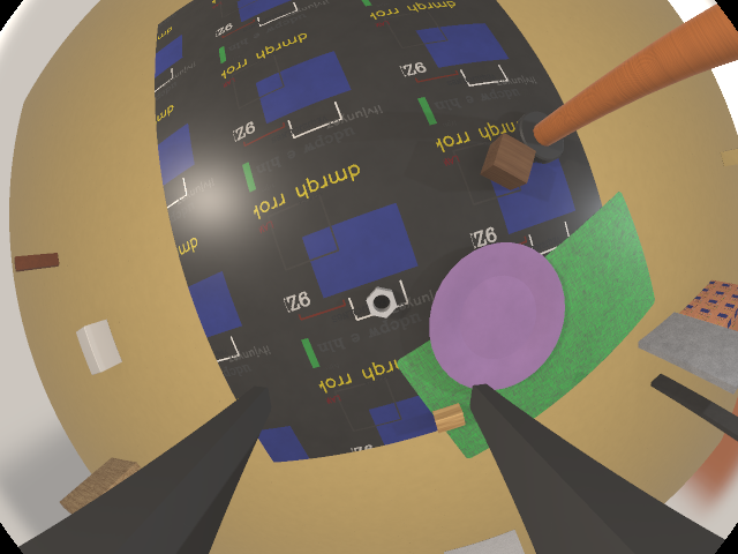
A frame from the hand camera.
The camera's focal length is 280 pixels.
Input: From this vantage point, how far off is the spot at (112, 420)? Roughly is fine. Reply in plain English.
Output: 131cm.
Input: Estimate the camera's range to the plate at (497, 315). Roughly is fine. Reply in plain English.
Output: It's roughly 39cm from the lens.
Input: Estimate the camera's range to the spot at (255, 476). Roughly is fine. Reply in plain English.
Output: Close to 124cm.
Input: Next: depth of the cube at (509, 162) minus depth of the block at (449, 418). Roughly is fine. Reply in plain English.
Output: Something like -7cm.
